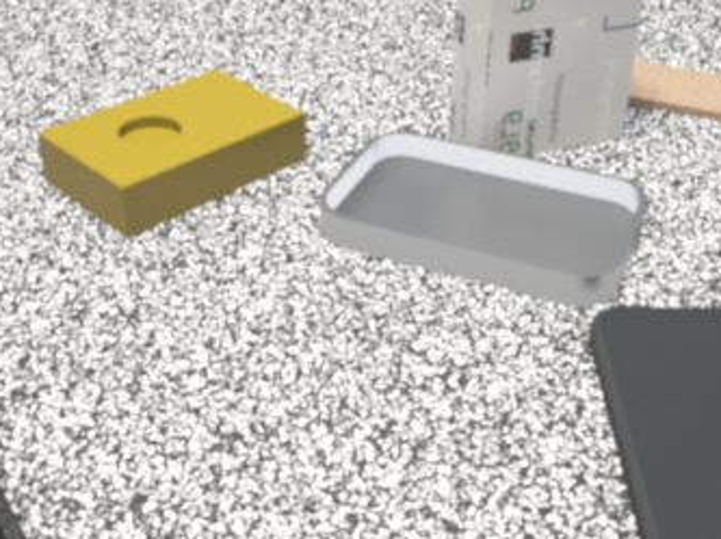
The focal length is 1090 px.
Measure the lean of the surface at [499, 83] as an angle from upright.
0 deg
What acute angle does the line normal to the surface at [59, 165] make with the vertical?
90 deg
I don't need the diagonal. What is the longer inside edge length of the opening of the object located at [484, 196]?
3.4 inches
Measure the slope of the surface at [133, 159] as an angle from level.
0 deg
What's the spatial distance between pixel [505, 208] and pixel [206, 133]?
3.8 inches
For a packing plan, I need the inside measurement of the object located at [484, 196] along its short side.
2.1 inches
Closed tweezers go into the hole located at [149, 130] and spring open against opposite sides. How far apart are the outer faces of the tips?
0.8 inches
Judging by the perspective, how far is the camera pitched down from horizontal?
35 deg
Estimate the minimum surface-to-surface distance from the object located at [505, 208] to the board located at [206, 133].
0.8 inches
